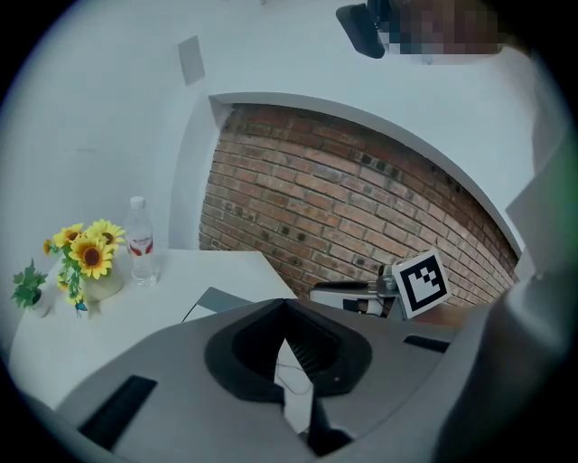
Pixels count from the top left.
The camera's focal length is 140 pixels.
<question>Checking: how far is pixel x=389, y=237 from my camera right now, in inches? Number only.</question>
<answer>20.2</answer>
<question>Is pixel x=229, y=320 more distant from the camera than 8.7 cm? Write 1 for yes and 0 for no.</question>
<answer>0</answer>
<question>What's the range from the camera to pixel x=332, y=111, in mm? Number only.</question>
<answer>401</answer>
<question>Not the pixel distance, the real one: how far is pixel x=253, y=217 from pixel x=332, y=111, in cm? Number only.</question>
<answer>56.6</answer>
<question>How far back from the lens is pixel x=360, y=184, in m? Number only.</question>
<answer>0.507</answer>
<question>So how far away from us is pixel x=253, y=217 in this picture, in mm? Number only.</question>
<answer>648</answer>
